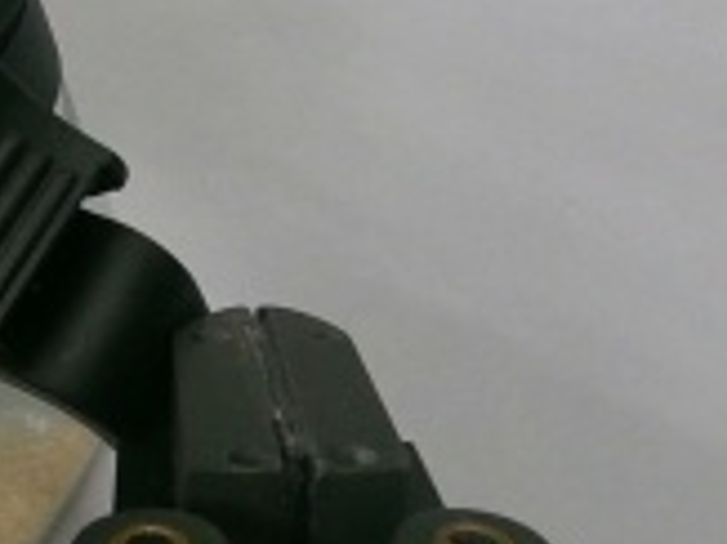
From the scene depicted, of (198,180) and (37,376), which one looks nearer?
(37,376)

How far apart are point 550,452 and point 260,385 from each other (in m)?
0.09

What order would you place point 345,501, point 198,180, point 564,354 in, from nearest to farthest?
point 345,501 < point 564,354 < point 198,180

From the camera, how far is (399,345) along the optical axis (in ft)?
0.55

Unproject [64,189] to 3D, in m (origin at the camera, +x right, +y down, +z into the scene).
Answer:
(-0.028, -0.008, 0.089)

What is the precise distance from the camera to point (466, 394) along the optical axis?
163 millimetres

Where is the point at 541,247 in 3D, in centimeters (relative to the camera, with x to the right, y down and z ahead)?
(3.0, -0.4, 17.7)

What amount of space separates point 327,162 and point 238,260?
0.087ft

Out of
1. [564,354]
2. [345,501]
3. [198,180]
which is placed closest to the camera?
[345,501]

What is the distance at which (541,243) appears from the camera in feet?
0.58

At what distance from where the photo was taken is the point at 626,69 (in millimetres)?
197

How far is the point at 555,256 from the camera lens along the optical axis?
0.18m

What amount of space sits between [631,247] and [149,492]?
118 mm

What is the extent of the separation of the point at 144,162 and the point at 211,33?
35 millimetres

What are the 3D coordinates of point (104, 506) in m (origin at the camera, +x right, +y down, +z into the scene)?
(-0.043, 0.039, 0.154)

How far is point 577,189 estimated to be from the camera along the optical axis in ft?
0.60

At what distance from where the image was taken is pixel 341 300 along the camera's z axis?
0.17m

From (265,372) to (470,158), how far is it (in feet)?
0.37

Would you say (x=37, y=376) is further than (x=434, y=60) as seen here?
No

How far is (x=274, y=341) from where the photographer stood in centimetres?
8.7

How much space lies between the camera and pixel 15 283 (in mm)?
86

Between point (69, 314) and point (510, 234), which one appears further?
point (510, 234)
